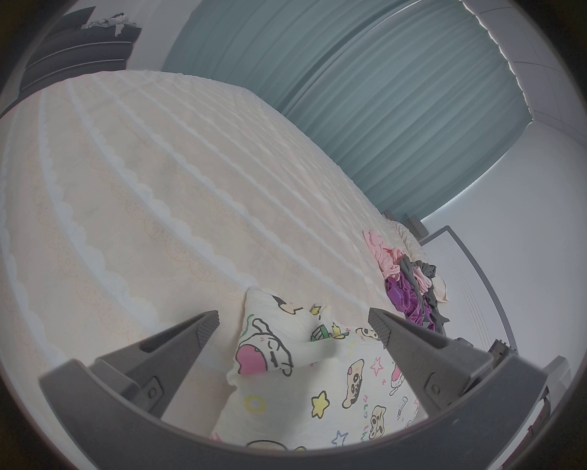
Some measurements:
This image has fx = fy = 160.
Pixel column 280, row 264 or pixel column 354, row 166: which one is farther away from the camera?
Pixel column 354, row 166
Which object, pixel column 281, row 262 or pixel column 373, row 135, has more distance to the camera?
Pixel column 373, row 135
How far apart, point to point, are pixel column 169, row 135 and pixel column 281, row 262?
0.259 m
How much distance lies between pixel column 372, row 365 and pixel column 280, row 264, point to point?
0.164 m
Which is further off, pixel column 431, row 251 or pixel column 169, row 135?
Pixel column 431, row 251
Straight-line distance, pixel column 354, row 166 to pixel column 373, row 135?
0.326 m
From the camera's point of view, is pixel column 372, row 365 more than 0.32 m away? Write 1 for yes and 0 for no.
0
